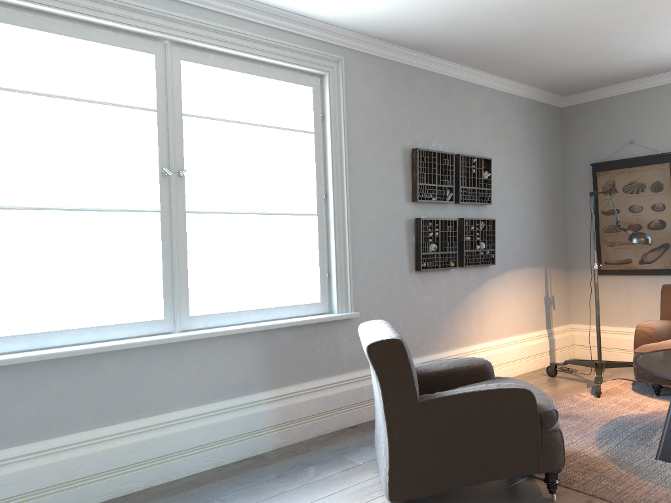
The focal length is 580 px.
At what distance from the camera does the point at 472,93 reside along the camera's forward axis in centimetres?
512

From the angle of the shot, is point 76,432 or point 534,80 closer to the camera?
point 76,432

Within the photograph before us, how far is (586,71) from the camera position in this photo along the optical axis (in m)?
5.22

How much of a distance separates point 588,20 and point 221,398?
3.51 m

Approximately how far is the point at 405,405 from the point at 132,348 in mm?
1418

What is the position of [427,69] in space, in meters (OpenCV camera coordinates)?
(0.75, -1.44, 4.71)

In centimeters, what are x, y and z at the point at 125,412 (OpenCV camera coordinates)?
(-109, 85, 301)

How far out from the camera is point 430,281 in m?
4.66

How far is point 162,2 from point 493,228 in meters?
3.28

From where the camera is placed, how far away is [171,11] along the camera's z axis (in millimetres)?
3212

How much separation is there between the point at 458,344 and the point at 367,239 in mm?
1349

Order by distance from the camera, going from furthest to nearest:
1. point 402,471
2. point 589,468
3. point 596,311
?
point 596,311, point 589,468, point 402,471

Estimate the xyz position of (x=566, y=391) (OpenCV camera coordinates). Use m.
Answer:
(1.87, 1.17, 4.70)

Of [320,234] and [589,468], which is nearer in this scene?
[589,468]

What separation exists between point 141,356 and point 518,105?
168 inches

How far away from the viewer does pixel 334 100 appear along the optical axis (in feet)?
13.2

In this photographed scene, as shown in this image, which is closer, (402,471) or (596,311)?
(402,471)

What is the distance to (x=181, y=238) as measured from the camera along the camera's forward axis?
130 inches

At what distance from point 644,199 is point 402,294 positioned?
2.80 meters

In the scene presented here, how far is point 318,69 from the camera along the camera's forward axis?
395cm

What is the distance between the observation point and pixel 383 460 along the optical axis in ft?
9.11

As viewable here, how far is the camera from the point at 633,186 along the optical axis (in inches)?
221

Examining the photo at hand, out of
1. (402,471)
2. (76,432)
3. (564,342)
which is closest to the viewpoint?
(402,471)
